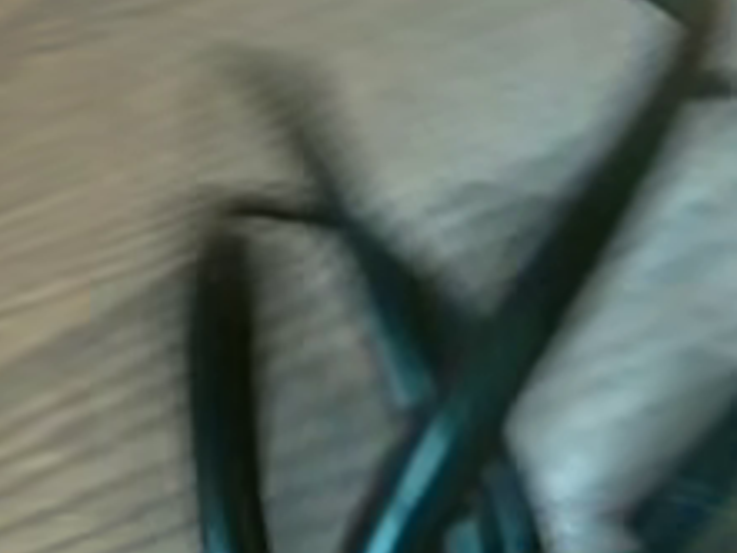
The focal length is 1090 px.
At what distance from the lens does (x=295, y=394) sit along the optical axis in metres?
0.284

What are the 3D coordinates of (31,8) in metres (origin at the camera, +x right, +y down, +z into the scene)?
(-0.107, -0.085, 0.335)

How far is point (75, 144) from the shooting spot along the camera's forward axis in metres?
0.320

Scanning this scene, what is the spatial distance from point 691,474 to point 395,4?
14.3 centimetres

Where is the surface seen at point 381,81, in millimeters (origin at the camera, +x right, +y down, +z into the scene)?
(3, -53, 293)

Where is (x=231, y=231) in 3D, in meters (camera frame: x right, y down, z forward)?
(-0.038, -0.013, 0.298)

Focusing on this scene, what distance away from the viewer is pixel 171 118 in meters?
0.311

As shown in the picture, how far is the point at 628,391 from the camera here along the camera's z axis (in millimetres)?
259

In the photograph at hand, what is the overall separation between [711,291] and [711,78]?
0.052m

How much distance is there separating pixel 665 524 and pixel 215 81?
0.552ft

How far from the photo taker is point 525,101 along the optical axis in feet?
0.918

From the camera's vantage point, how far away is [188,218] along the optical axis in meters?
0.304

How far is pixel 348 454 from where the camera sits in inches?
10.88

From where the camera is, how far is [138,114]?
0.315 meters

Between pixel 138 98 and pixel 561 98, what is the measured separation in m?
0.124

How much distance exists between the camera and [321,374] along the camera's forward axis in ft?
0.928

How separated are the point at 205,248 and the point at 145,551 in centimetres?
8.3
